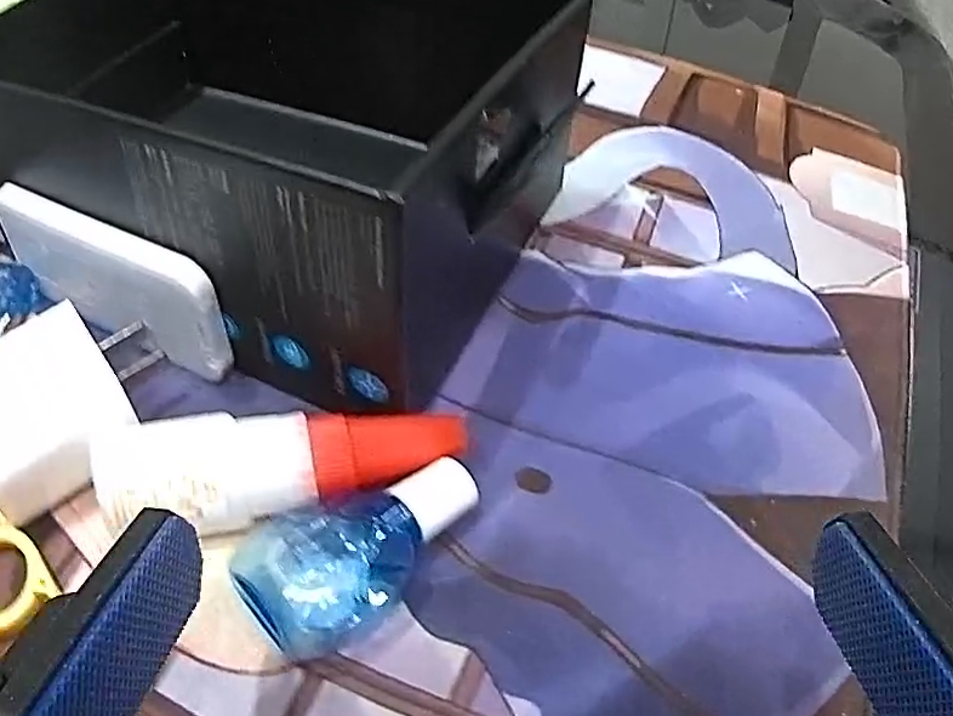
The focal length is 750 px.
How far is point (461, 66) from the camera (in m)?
0.24
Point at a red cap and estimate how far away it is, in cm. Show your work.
Pixel: (354, 454)
Opposite edges: (312, 458), (465, 432)
Span in pixels = sqrt((465 - 312)^2 + (458 - 432)^2) = 155 px
Real span: about 3.5 cm
Depth = focal length * real span / span in pixels = 750 * 3.5 / 155 = 16.9 cm
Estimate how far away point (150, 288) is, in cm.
16.8
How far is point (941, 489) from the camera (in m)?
0.18
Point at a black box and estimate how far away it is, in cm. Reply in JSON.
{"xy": [348, 130], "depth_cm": 27.0}
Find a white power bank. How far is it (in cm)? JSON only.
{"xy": [112, 273], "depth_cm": 17.2}
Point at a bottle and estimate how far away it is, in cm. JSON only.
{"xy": [321, 580], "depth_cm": 13.8}
